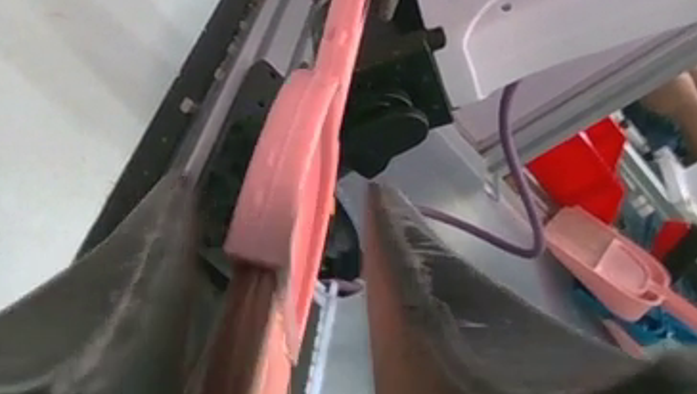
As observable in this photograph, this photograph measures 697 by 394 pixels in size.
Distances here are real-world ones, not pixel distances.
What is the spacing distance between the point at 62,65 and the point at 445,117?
211 mm

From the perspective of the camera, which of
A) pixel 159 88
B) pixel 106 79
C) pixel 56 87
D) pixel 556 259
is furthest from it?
pixel 556 259

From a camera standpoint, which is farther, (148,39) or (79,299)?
(148,39)

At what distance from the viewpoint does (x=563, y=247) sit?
0.847 m

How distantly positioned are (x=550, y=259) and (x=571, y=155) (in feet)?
0.405

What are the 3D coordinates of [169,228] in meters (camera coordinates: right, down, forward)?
(-0.025, 0.004, 0.116)

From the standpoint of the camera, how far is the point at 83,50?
1.482ft

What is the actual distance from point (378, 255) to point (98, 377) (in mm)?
68

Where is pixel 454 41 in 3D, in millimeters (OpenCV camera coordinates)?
(53, -80, 417)

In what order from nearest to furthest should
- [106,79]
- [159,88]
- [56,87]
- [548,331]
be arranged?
[548,331] < [56,87] < [106,79] < [159,88]

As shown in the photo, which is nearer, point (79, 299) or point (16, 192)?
point (79, 299)

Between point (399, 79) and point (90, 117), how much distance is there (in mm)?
166

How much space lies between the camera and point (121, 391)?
84 mm

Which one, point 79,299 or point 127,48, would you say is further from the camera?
point 127,48

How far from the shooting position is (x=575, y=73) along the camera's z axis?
81.1 cm

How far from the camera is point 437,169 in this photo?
0.748 meters

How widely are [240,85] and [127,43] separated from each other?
3.73 inches

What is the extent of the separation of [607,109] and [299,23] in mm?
321

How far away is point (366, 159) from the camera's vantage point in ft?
1.517

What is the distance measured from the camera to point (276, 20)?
2.131 ft

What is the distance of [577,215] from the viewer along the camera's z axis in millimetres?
917

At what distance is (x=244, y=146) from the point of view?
0.502 m

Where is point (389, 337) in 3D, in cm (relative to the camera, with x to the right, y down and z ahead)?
(0.6, 2.1, 12.7)
